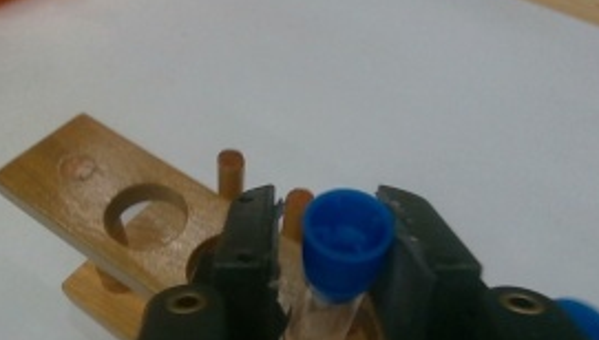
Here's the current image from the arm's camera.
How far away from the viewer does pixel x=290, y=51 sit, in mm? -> 327 mm.
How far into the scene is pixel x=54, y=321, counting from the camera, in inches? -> 7.6 in.
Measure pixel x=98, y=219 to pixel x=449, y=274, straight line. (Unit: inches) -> 3.8 in.
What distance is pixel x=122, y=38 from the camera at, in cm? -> 31.9 cm.
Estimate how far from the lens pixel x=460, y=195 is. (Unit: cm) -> 26.1 cm.
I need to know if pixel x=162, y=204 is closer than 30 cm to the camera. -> Yes.
